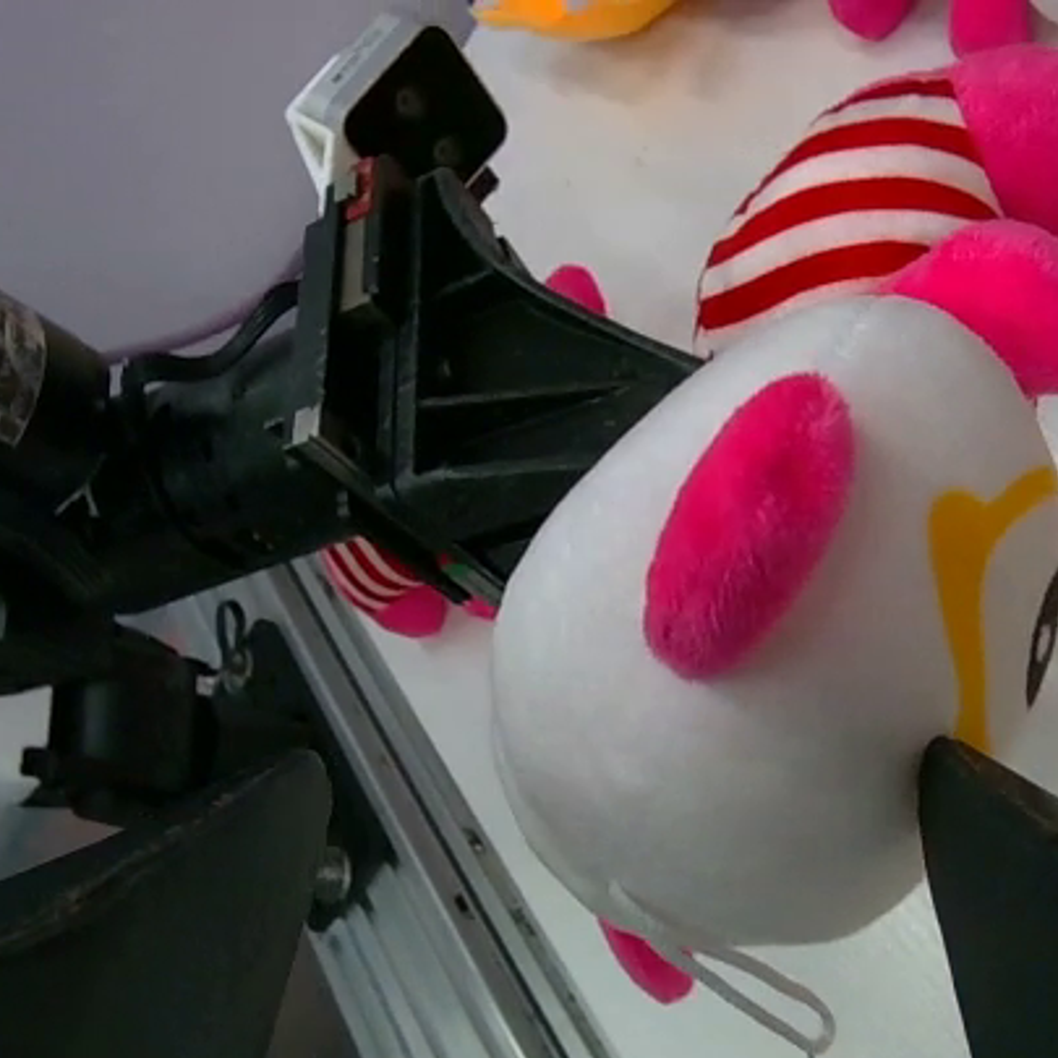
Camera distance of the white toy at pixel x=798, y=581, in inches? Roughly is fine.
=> 5 in
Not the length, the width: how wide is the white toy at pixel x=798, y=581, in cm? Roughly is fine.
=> 7 cm
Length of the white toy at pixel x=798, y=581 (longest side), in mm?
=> 123 mm
